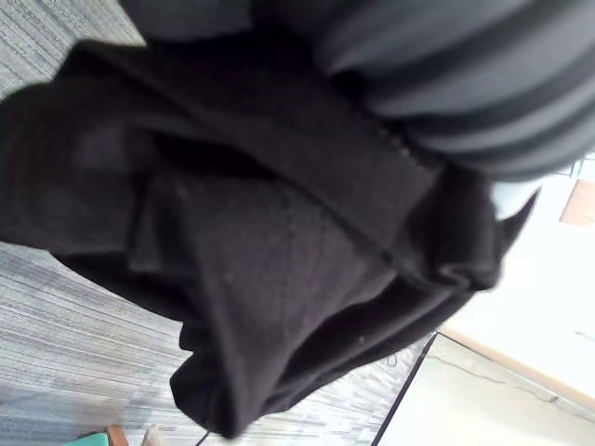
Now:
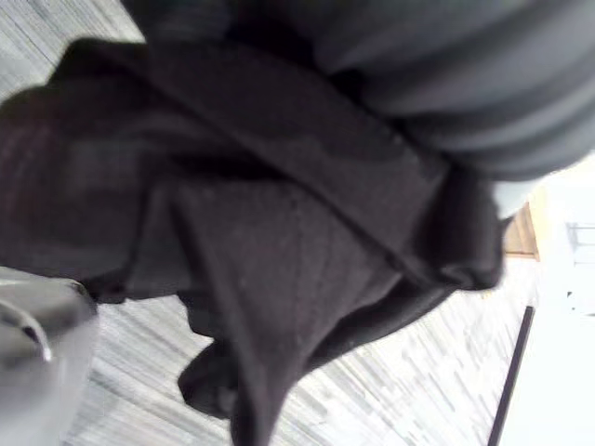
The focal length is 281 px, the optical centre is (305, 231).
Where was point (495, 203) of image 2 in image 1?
on the gripper
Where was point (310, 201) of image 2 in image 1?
moved
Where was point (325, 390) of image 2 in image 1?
hidden
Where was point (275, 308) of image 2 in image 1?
moved
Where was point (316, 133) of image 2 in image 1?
moved
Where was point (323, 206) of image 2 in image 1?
moved
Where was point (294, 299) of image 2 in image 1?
moved
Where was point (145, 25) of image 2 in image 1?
on the gripper
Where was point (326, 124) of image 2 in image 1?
moved
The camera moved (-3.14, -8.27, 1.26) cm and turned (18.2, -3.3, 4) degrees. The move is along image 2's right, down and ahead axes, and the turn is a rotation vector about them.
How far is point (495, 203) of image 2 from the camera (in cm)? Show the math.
Same point in image 1: it moves with the camera, so can't triangulate
Estimated depth ≈ 6.5 cm
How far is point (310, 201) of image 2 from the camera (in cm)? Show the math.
Same point in image 1: it moved, so can't triangulate
Estimated depth ≈ 5.9 cm
